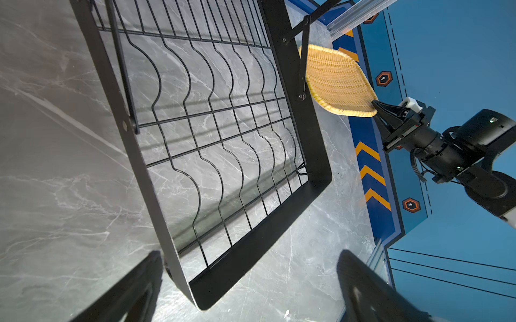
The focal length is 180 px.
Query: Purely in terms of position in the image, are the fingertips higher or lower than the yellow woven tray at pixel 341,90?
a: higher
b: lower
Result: b
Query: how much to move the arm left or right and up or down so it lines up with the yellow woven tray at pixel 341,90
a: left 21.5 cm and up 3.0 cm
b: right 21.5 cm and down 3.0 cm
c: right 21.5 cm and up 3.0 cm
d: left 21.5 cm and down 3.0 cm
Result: c
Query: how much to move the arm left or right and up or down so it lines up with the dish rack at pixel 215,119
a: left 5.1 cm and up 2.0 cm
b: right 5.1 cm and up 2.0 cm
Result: a
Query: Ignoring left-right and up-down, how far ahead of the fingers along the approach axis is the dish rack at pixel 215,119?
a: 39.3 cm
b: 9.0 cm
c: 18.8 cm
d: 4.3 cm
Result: c
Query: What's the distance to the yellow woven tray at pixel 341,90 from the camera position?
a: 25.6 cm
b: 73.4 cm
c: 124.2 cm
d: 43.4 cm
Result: d
